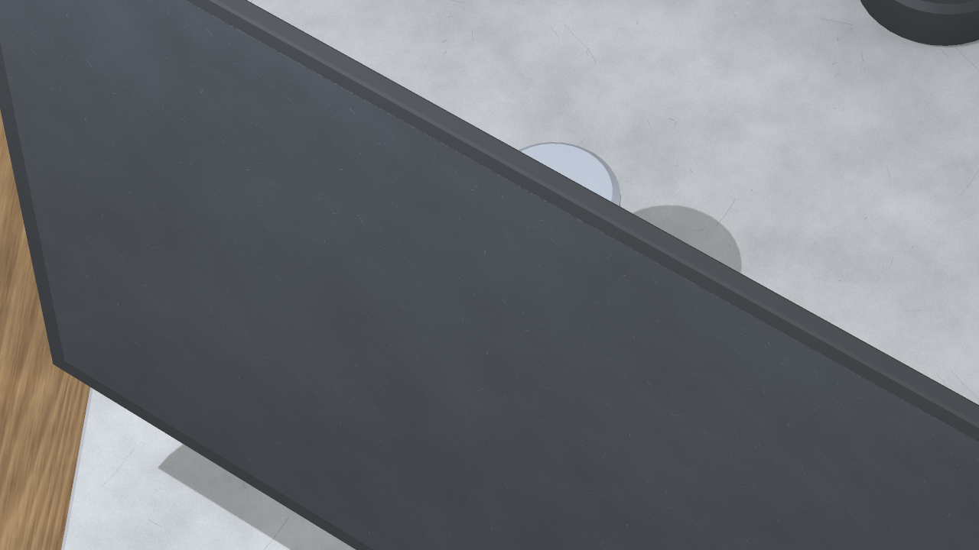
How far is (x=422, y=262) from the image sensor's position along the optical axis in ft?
4.39

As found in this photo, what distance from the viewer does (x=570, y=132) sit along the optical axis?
1883mm

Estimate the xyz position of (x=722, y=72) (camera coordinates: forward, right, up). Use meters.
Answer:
(1.906, 0.127, 0.111)

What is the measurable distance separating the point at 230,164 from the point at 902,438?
311 mm

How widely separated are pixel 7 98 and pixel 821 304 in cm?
52.6

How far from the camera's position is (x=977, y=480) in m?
1.21

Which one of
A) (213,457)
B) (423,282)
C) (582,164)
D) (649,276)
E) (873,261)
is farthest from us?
(873,261)

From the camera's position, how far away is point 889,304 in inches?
71.50

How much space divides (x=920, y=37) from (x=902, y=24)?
1.3 cm

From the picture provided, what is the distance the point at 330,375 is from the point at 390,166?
0.587ft

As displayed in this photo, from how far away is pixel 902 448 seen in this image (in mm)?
1221

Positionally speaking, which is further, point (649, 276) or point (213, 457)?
point (213, 457)

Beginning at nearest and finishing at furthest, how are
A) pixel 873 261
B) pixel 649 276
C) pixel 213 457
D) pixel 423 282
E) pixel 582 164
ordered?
pixel 649 276 → pixel 423 282 → pixel 213 457 → pixel 582 164 → pixel 873 261

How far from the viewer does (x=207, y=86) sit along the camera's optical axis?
134.3 centimetres

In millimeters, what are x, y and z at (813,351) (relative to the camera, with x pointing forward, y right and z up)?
(1212, 113, -26)

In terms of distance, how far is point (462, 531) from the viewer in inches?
58.53

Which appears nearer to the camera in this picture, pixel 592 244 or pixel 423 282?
pixel 592 244

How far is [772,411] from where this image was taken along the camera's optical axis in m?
1.26

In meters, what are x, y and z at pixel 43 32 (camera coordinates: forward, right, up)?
(1.394, -0.178, 0.097)

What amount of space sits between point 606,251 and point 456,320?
0.402ft

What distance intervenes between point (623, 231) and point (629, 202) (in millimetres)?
624

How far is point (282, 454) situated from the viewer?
5.062 ft
